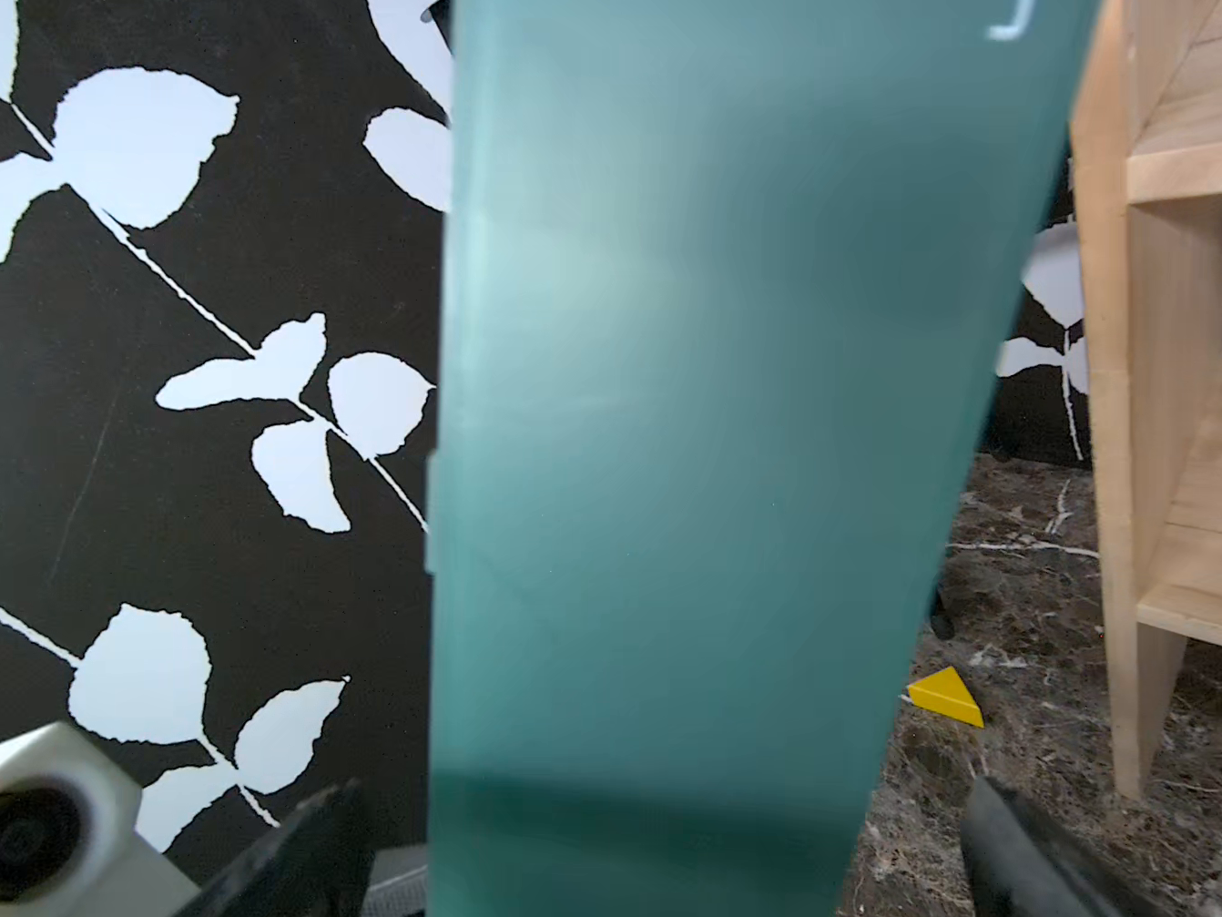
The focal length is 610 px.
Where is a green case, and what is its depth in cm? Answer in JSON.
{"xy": [762, 135], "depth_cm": 6.3}
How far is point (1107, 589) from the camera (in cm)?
31.0
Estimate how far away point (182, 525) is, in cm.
42.8
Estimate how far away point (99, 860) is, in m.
0.13
